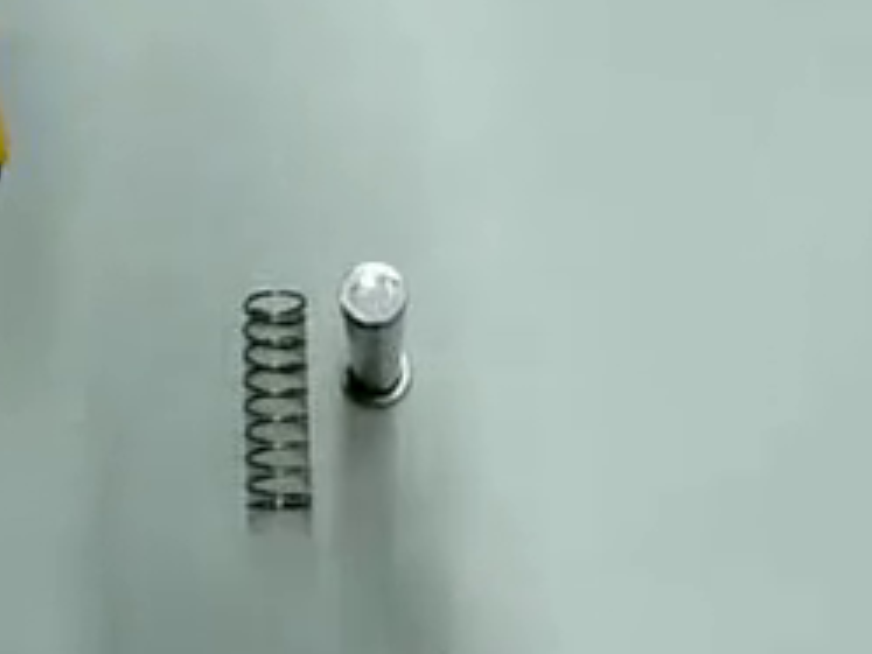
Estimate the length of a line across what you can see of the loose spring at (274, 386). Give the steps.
True span ≈ 5.6 cm
Edge pixels: (274, 292), (274, 515)
Apparent span = 515 - 292 = 223 px
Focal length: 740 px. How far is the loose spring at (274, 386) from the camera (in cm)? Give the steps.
Depth = focal length * true span / apparent span = 740 * 5.6 / 223 = 18.6 cm
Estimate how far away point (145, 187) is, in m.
0.19
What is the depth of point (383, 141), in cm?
19.4
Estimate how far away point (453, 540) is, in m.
0.17
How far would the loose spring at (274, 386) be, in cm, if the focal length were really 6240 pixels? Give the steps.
Depth = focal length * true span / apparent span = 6240 * 5.6 / 223 = 156.7 cm
